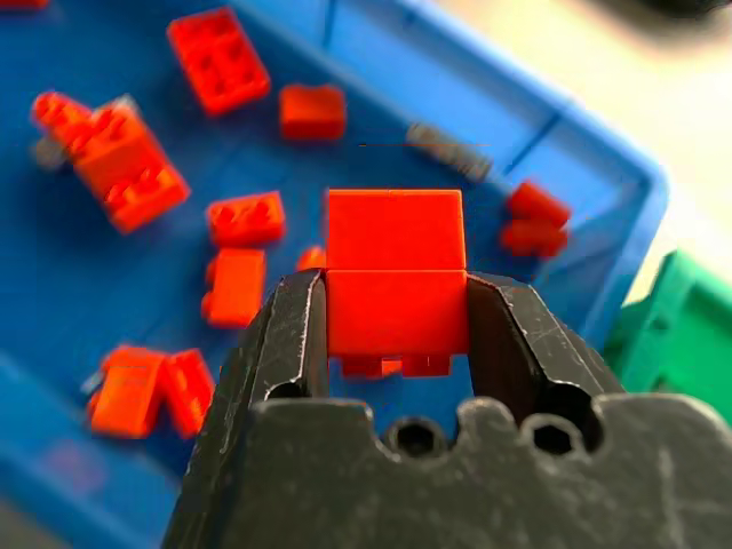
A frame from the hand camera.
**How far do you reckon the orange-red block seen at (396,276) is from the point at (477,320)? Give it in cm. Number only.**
2.1

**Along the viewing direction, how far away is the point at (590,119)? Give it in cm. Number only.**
19.7

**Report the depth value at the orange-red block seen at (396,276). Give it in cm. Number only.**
10.4

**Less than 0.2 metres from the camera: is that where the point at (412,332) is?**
yes

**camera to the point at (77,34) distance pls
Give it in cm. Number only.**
21.6

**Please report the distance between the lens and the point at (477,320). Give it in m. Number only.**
0.095

